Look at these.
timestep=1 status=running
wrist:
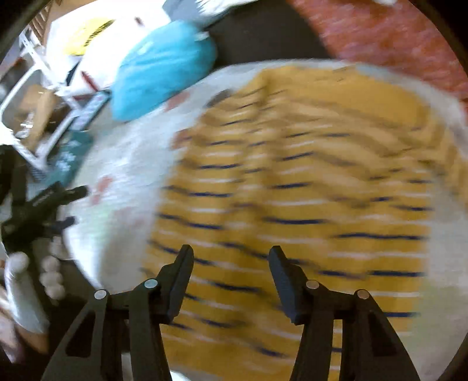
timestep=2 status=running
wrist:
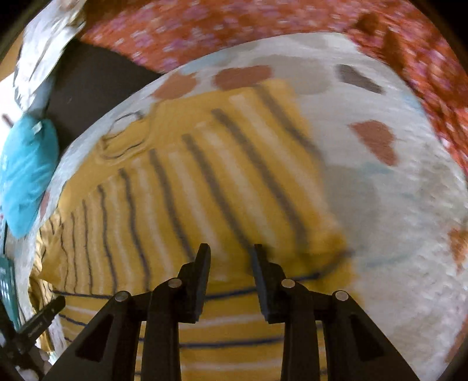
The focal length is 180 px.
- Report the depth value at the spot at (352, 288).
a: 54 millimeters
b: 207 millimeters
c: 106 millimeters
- c: 106 millimeters
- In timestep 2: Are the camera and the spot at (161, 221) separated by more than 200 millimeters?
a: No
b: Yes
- a: No
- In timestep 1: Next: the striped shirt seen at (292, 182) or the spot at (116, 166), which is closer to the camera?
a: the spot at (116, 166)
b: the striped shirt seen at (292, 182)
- b: the striped shirt seen at (292, 182)
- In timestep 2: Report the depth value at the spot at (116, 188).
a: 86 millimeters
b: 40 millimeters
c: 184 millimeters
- c: 184 millimeters
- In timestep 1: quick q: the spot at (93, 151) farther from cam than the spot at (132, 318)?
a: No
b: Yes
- b: Yes
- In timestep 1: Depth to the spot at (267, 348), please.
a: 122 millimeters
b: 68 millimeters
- a: 122 millimeters
